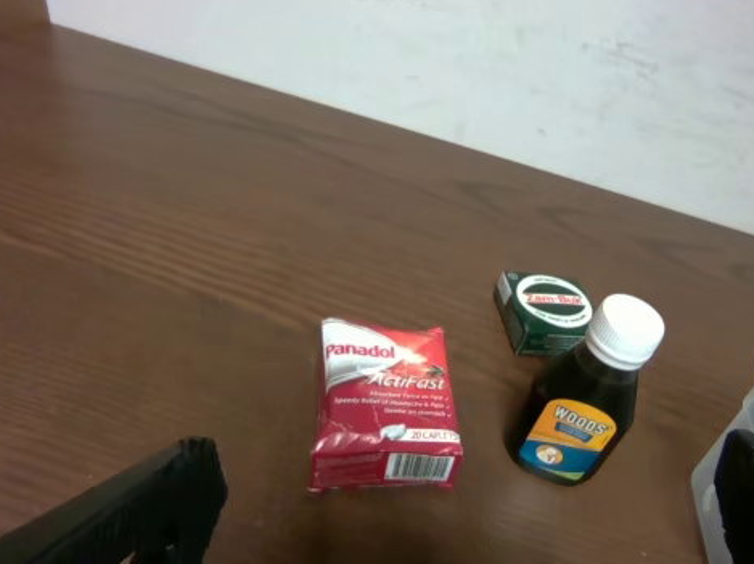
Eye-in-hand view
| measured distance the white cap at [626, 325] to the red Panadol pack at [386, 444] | 11.9 cm |
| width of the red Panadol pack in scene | 6.5 cm |
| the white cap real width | 3.0 cm |
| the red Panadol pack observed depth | 23.8 cm |
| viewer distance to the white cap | 22.4 cm |
